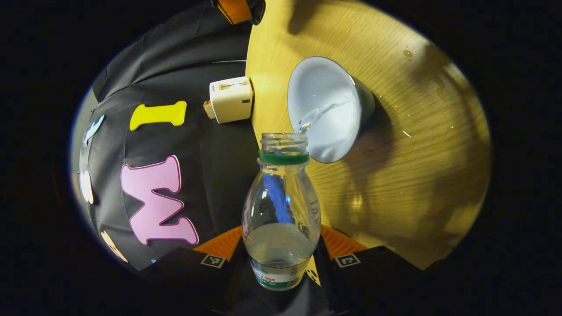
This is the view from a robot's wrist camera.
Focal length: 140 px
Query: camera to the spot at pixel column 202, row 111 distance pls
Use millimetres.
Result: Roughly 508 millimetres.
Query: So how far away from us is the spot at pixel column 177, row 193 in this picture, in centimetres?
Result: Roughly 34 centimetres.
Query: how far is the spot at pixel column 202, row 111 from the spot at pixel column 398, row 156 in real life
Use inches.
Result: Roughly 26 inches.
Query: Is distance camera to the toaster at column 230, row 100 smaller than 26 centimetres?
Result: No.
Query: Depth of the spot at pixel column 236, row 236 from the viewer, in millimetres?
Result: Roughly 100 millimetres.
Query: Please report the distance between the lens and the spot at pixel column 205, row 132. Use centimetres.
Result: Roughly 48 centimetres.
